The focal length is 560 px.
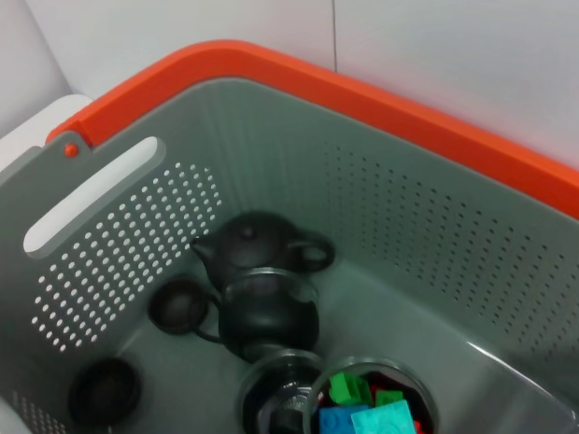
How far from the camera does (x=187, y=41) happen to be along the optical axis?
0.460m

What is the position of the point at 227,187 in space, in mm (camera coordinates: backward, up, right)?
(-476, 25, -52)

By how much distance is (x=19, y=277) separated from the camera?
14.30 inches

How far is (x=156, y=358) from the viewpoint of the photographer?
0.454 metres

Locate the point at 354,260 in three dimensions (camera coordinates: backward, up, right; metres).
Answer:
(-0.482, -0.038, 0.055)

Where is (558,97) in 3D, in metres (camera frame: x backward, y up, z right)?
(-0.277, 0.058, 0.131)

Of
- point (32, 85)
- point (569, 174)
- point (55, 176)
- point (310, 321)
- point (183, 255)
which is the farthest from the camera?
point (32, 85)

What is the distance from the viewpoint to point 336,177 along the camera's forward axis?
41.0 centimetres

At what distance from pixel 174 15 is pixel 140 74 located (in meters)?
0.102

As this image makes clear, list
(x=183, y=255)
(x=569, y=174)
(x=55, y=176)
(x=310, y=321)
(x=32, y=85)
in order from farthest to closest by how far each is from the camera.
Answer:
(x=32, y=85) > (x=183, y=255) > (x=310, y=321) > (x=55, y=176) > (x=569, y=174)

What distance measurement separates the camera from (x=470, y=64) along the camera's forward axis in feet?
0.990

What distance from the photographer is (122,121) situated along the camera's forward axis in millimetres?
374

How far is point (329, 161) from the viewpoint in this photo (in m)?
0.401

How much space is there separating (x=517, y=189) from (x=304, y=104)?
0.143m

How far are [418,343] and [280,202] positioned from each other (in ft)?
0.527

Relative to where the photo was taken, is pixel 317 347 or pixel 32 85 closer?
pixel 317 347

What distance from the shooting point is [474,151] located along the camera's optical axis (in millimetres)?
312

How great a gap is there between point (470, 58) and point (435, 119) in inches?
1.43

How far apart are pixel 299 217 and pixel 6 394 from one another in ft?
0.830

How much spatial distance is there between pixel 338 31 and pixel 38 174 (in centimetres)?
20.1

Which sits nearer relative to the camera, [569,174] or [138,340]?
[569,174]

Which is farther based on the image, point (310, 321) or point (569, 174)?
point (310, 321)

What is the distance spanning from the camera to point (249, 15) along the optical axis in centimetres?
39.3
